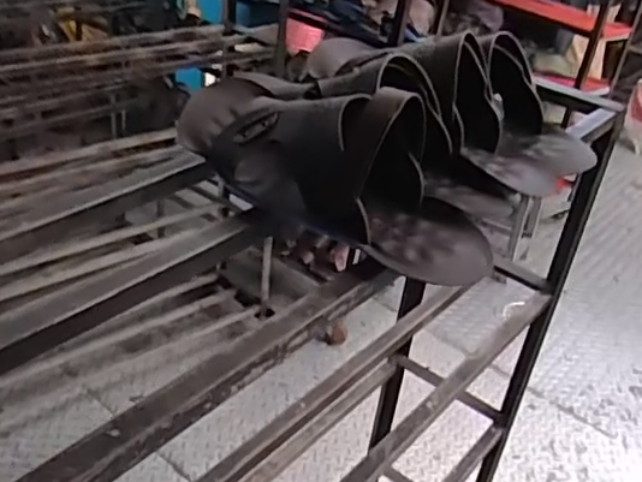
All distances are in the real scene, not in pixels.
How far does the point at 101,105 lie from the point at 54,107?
133mm

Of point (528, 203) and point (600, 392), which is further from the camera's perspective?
point (528, 203)

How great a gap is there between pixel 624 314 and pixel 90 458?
8.744 ft

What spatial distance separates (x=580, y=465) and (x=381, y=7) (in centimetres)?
138.0

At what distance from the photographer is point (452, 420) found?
6.533 ft

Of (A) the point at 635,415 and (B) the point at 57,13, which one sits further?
(A) the point at 635,415

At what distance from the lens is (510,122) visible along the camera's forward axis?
0.774 m

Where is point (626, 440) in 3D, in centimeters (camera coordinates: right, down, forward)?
(89.7, 58.5, 213.2)

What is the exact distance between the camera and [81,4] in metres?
1.994

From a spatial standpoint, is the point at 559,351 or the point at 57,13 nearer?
the point at 57,13

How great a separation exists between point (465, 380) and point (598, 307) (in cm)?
205.9

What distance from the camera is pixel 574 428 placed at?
6.992ft

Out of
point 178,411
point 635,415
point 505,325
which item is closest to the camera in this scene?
point 178,411

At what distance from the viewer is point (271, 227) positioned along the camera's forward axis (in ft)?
1.826

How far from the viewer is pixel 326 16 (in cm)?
198.6

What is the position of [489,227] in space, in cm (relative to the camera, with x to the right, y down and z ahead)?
(64.3, -5.0, 276.1)

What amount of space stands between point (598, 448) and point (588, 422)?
98mm

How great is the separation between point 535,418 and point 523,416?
1.58 inches

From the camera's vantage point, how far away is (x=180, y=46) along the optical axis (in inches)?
71.05

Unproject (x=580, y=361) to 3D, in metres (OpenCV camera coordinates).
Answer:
(0.852, 0.395, 2.388)

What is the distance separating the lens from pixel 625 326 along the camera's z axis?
2.625 metres

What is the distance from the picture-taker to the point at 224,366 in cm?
41.0

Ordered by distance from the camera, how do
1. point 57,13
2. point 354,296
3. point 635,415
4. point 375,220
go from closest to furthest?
point 354,296 < point 375,220 < point 57,13 < point 635,415
